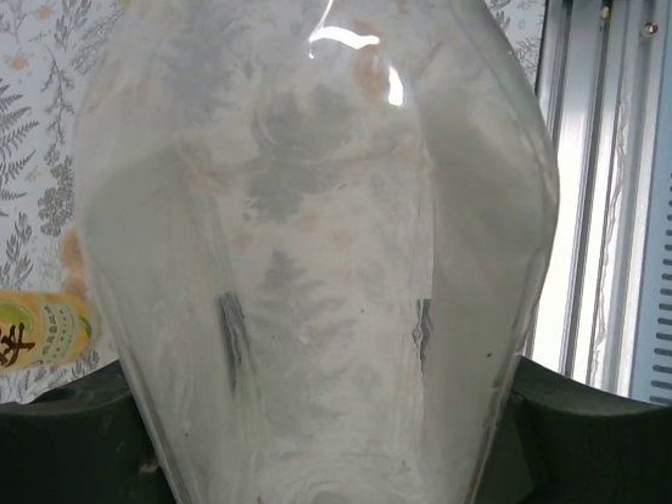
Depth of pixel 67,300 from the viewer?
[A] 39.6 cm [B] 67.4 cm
A
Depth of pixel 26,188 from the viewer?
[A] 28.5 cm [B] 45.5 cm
B
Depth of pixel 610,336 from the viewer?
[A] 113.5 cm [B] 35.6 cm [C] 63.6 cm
B
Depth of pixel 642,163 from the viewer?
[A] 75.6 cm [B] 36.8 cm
B
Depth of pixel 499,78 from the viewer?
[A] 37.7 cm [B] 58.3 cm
A
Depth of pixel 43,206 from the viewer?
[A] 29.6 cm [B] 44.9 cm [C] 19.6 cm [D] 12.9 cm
B
